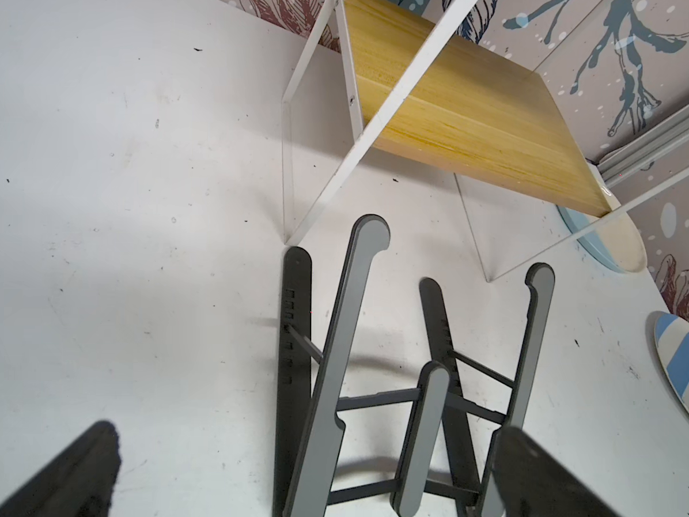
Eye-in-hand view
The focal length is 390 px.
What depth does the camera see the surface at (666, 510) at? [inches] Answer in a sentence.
The z-distance from the camera to the surface at (666, 510) is 19.9 inches.

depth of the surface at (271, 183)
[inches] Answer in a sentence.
Seen from the camera, the surface at (271, 183) lies at a depth of 16.7 inches.

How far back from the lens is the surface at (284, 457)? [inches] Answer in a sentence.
The camera's distance to the surface at (284, 457) comes out to 12.2 inches.

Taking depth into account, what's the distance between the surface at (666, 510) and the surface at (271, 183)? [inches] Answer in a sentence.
distance from the surface at (666, 510) to the surface at (271, 183) is roughly 22.5 inches

